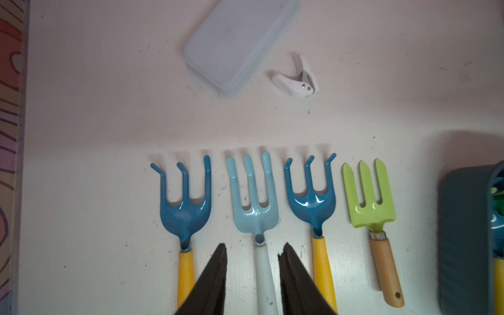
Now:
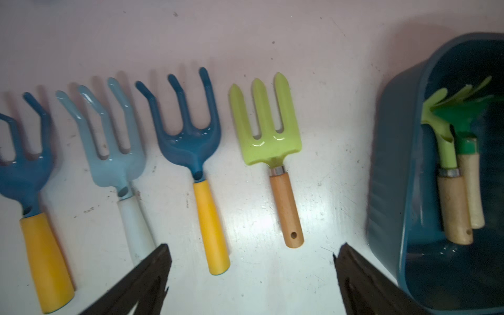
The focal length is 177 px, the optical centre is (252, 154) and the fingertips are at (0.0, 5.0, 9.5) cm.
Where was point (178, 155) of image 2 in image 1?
[302, 213]
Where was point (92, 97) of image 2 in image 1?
[246, 163]
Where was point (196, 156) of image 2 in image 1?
[314, 215]
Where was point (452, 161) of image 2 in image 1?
out of view
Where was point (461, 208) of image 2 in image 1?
out of view
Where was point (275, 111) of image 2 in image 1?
[375, 186]
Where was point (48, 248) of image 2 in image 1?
[192, 281]
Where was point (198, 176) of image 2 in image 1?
[318, 232]
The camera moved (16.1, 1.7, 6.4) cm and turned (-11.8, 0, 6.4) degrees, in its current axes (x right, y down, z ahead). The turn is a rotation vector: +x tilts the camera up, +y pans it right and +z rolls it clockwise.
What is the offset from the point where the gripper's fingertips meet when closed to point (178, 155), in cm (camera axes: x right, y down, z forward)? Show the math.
Same point in image 1: (302, 213)
Lens distortion: small
Without the rotation = (302, 213) rotated by (11.8, 0, -6.4) degrees = (304, 169)
Disparity in x = 304 − 178 = 126 px
Pixels from centre = 304 − 252 = 52 px
Depth = (focal length × move right − pixels from centre × move ahead) / disparity = (177 × 16.1 − 52 × 6.4) / 126 = (2849.7 − 332.8) / 126 = 2516.9 / 126 = 20.0 cm
Right of the camera = (x − centre x) × depth / focal length = (178 − 252) × 20.0 / 177 = -8.4 cm
Down from the camera = (y − centre y) × depth / focal length = (155 − 154) × 20.0 / 177 = 0.1 cm
Offset = (right, down, depth) − fingertips = (-8.4, 0.1, 20.0) − (0.0, 5.0, 9.5) = (-8.4, -4.9, 10.5) cm
Between the fingers? no
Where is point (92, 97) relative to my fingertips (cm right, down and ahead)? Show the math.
Same point in image 1: (246, 163)
Lens distortion: small
Without the rotation = (246, 163) rotated by (11.8, 0, -6.4) degrees = (245, 127)
Disparity in x = 245 − 92 = 153 px
Pixels from centre = 245 − 252 = -7 px
Depth = (focal length × move right − pixels from centre × move ahead) / disparity = (177 × 16.1 − (-7) × 6.4) / 153 = (2849.7 − (-44.8)) / 153 = 2894.5 / 153 = 18.9 cm
Right of the camera ≈ -17.2 cm
Down from the camera ≈ -5.7 cm
Offset = (right, down, depth) − fingertips = (-17.2, -5.7, 18.9) − (0.0, 5.0, 9.5) = (-17.2, -10.7, 9.4) cm
Between the fingers? no
